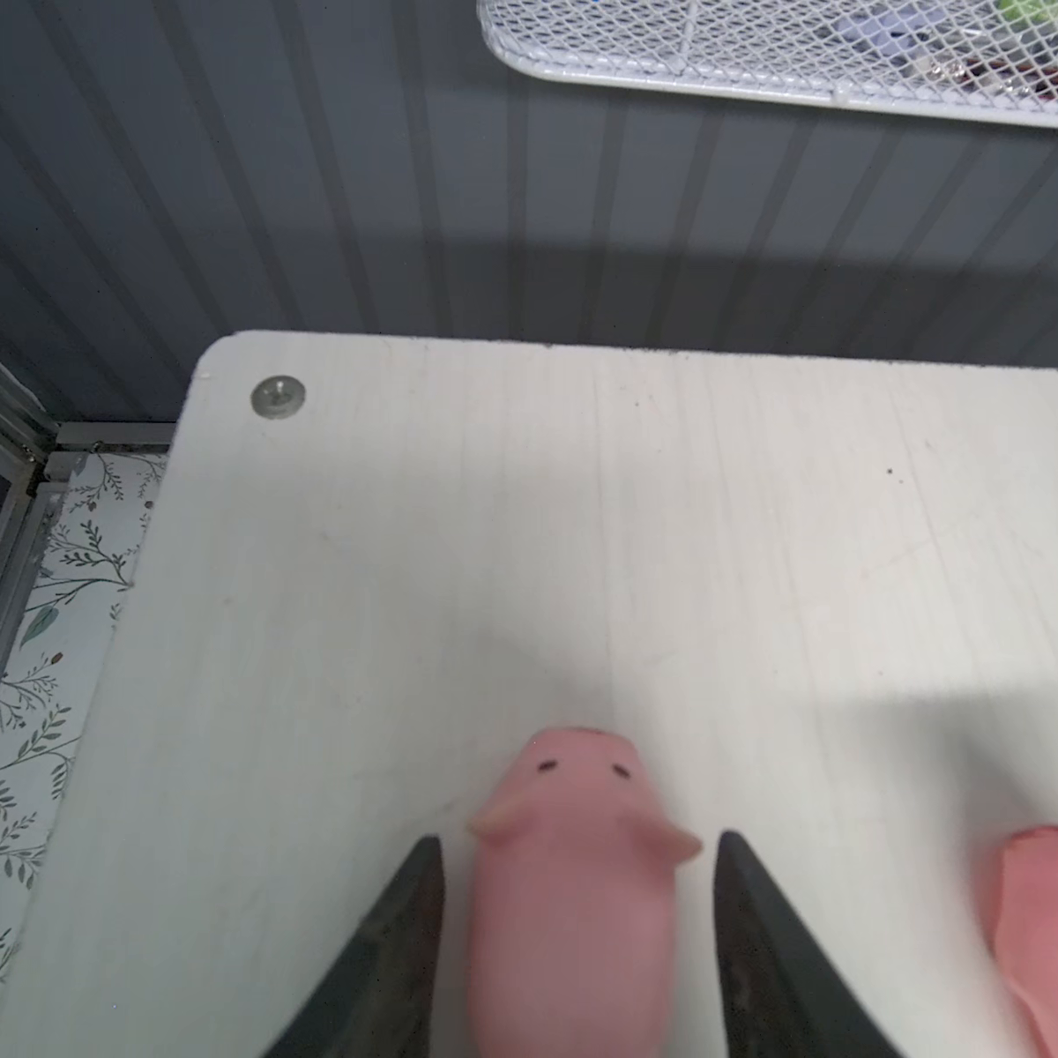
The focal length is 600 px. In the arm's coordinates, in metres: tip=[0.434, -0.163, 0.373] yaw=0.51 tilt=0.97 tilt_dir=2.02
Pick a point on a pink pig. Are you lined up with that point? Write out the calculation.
Pink pig: at (573, 915)
Going straight down, the gripper lands at: (572, 873)
Offset right in the picture ≈ -0.002 m
Offset up in the picture ≈ -0.005 m
Picture right, in the arm's axes = (cos(yaw), sin(yaw)) = (cos(0.51), sin(0.51)) = (0.873, 0.488)
Picture up, in the arm's axes = (-sin(yaw), cos(yaw)) = (-0.488, 0.873)
Move = offset right × picture right + offset up × picture up = -0.002 × (0.873, 0.488) + (-0.005) × (-0.488, 0.873) = (0.001, -0.005) m
Goal = tip + move = (0.434, -0.163) + (0.001, -0.005) = (0.435, -0.168) m
Length of the move = √(0.001² + (-0.005)²) = 0.005 m
Lined up (within 0.02 m)? 0.005 < 0.02, so yes
